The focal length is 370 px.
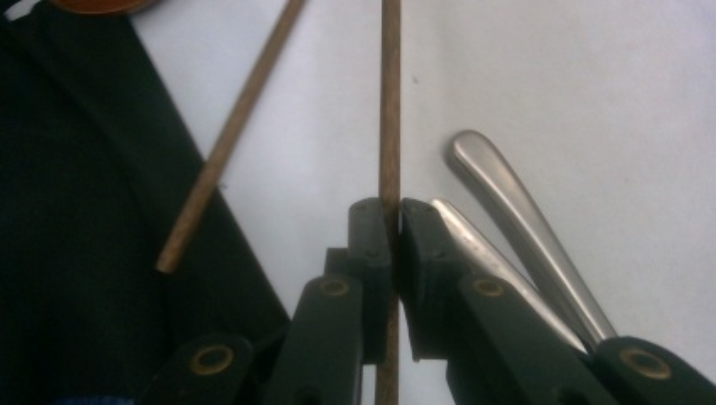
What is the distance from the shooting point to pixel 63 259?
0.158 meters

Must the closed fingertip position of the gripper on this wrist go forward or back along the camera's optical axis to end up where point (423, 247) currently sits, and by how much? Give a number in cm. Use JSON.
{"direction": "back", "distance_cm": 3.8}

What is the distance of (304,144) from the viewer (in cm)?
15.6

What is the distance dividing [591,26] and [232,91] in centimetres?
15.9

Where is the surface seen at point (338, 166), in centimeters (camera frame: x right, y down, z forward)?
(-0.8, -1.6, 15.6)

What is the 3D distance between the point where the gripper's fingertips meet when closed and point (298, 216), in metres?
0.054

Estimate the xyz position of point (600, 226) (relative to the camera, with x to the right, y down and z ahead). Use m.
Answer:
(0.103, 0.010, 0.155)

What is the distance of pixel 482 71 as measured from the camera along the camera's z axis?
0.519 ft

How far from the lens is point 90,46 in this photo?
0.541ft

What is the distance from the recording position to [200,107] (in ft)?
0.514

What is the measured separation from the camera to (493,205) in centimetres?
15.3

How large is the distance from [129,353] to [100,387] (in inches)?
0.71

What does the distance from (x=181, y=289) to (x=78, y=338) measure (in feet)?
0.161

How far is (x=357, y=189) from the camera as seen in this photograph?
15.5 cm

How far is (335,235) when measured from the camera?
15.4 cm

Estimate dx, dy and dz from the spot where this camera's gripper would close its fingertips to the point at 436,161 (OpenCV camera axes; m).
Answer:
(0.025, -0.024, 0.044)

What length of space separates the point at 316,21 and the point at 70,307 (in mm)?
163

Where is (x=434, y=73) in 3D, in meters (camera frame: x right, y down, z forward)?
(0.033, -0.056, 0.158)

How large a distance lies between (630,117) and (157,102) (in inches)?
8.05

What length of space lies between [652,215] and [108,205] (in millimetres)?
237

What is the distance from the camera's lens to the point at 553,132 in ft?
0.516

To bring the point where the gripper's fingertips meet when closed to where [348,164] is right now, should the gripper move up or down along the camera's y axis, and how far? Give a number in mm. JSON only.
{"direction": "up", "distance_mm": 23}
